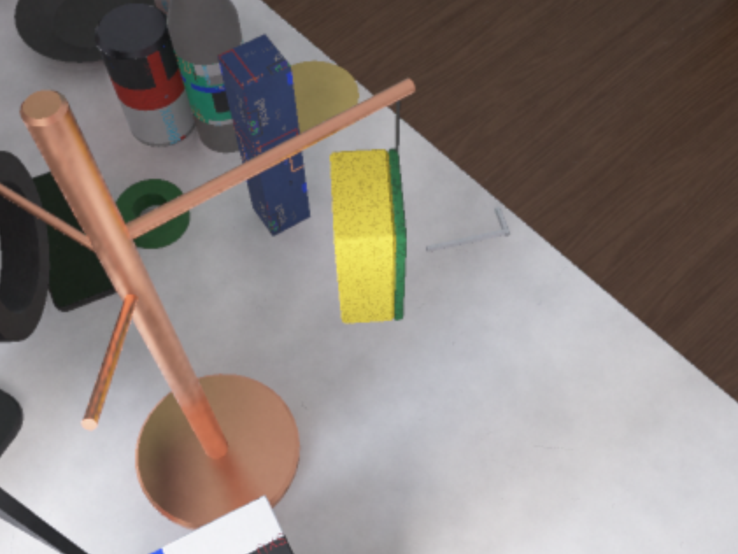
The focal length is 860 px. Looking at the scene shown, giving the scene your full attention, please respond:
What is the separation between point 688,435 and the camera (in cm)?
68.3

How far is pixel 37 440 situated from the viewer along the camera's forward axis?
690 millimetres

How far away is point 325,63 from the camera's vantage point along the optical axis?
89.4 cm

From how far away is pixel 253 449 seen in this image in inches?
26.32

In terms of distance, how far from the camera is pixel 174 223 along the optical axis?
776 mm

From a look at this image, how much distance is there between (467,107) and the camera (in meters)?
2.020

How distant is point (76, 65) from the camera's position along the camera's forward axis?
90.3 cm

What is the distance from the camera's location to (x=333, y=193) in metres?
0.488

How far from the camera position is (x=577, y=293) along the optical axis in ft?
2.472
